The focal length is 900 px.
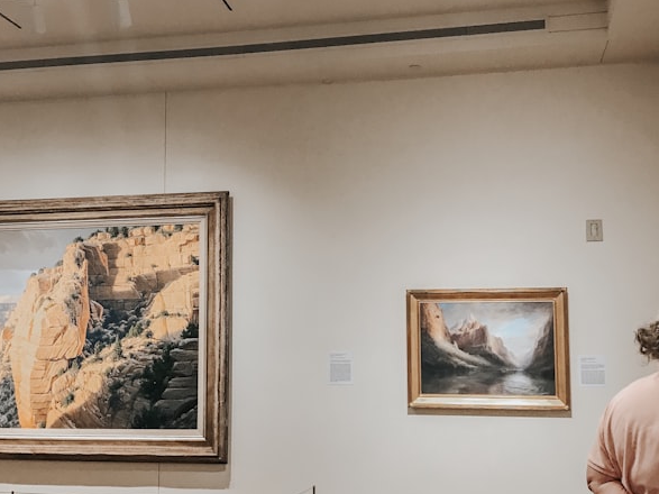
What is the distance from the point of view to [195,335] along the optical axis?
9.15 meters

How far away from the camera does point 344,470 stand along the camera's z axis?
8.72 m

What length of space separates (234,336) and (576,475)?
11.6ft

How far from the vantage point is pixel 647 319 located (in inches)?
333

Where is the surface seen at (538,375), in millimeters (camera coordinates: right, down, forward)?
(1959, 1209, 8504)

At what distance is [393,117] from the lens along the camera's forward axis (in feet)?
29.9

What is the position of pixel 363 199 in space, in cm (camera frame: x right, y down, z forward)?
(34, -48, 907)

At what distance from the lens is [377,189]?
9.06 meters

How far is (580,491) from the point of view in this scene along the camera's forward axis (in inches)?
328

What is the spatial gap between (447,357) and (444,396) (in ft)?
1.23

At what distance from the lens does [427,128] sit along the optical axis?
9045 mm

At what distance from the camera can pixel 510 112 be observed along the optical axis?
29.2ft

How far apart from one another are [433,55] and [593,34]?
1.43 meters

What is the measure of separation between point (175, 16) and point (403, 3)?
213 cm

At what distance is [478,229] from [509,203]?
1.25 feet

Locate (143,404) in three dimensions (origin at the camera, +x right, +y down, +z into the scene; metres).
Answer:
(-1.91, 1.62, 9.16)

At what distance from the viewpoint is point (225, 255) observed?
914cm

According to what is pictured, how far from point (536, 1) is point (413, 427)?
4103 millimetres
